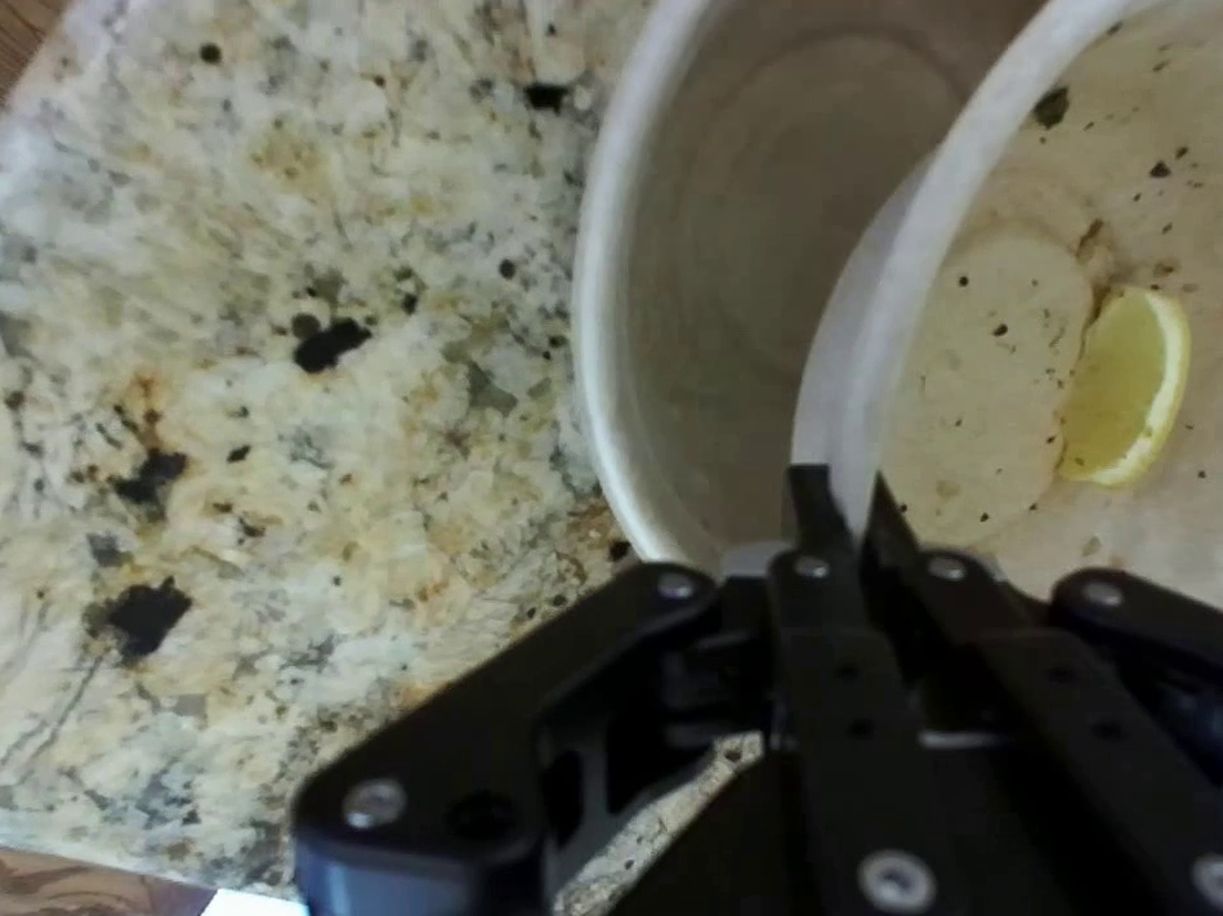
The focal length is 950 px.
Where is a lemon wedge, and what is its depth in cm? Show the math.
Pixel: (1125, 385)
Endpoints: (1098, 484), (1157, 291)
Span in the image = √((1157 - 1098)² + (484 - 291)²) = 202 px
Real span ≈ 5.3 cm
Distance = focal length · real span / span in the image = 950 · 5.3 / 202 = 24.9 cm
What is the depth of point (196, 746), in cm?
24.2
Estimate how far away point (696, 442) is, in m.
0.26
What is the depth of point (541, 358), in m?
0.25
